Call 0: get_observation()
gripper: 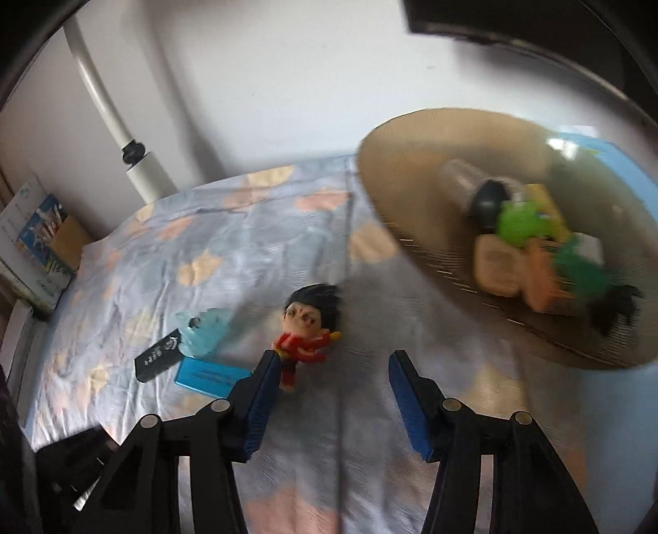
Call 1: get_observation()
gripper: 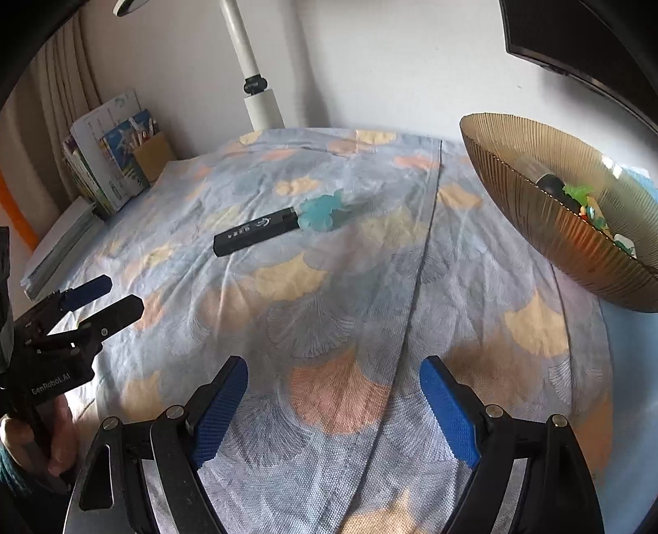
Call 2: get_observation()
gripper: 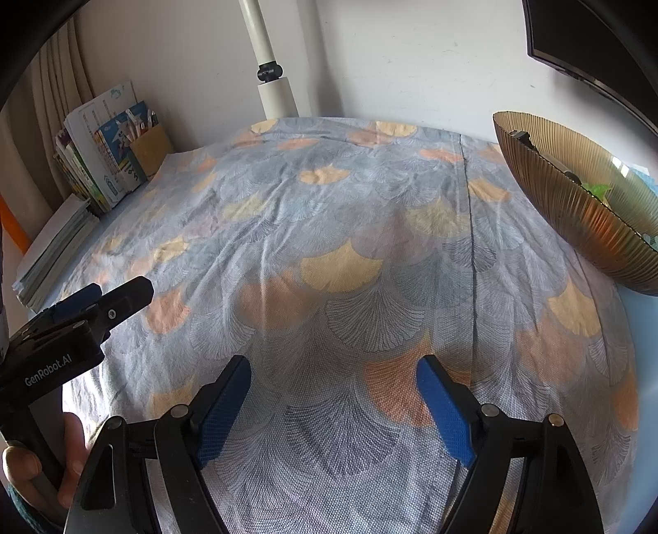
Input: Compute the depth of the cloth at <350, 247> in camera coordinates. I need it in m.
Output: 0.178 meters
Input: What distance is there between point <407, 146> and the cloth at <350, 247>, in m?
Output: 0.194 meters
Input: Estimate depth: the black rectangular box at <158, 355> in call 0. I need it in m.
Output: 0.166 meters
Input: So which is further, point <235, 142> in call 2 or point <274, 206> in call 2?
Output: Point <235, 142> in call 2
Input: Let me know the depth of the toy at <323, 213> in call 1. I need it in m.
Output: 0.202 meters
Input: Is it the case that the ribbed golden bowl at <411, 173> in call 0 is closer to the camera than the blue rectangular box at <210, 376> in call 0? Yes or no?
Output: No
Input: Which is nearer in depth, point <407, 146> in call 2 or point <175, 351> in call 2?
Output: Point <175, 351> in call 2
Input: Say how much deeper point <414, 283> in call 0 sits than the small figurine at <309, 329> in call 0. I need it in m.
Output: 0.031 meters
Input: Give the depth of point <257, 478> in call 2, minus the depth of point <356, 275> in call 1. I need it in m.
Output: -0.073 meters
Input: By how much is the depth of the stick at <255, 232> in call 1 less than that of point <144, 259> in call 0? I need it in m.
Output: 0.040 meters
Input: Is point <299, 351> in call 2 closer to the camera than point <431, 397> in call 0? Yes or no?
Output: No
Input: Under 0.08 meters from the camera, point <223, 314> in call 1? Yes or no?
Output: No
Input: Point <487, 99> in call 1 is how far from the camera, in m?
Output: 0.223 meters
